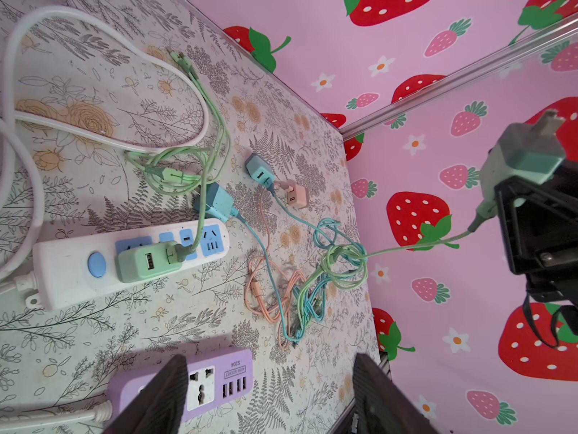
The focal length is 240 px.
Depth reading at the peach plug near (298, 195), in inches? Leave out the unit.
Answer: 19.1
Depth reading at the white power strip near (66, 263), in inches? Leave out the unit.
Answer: 7.6
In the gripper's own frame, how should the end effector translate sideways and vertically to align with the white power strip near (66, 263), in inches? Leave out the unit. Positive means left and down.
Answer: +6.5, +1.0
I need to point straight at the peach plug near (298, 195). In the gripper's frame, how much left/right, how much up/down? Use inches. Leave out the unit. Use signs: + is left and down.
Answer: -2.0, +3.2
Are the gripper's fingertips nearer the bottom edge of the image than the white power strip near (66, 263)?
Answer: yes
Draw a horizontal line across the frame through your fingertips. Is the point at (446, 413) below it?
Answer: yes
